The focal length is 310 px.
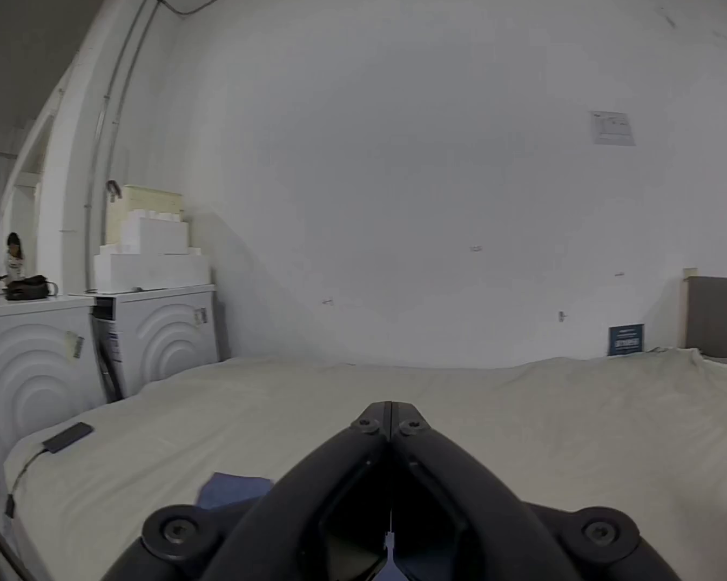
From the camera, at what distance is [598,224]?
37.82 inches

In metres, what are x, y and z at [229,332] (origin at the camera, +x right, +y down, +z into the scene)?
(-0.730, 0.235, 1.563)

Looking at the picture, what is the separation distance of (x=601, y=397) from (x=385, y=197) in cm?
107.4

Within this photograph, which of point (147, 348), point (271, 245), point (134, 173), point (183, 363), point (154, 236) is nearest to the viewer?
point (147, 348)

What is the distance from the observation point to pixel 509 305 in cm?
110.8

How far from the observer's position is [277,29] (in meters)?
1.347

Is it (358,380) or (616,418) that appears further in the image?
(358,380)

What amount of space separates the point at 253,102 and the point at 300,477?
72.08 inches

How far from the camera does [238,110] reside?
1453 millimetres

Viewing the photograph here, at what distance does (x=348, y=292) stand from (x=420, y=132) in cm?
76.0

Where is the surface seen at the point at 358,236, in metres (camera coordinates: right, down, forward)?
(-0.023, -0.228, 1.286)

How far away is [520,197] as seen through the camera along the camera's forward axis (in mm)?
1059

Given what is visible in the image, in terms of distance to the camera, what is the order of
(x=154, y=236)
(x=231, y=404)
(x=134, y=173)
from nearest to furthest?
1. (x=231, y=404)
2. (x=154, y=236)
3. (x=134, y=173)

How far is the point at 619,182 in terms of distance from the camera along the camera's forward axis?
0.906 metres

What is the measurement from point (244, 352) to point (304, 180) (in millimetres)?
925

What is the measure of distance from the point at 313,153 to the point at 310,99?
12.02 inches

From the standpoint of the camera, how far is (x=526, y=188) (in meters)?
1.048

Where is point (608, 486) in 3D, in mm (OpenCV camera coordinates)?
(409, 352, 341)

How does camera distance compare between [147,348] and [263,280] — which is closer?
[147,348]

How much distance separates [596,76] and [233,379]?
6.556ft

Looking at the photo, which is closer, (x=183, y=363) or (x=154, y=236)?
(x=154, y=236)

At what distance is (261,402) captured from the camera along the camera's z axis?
2.846 ft

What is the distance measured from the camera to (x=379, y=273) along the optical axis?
126.9 cm
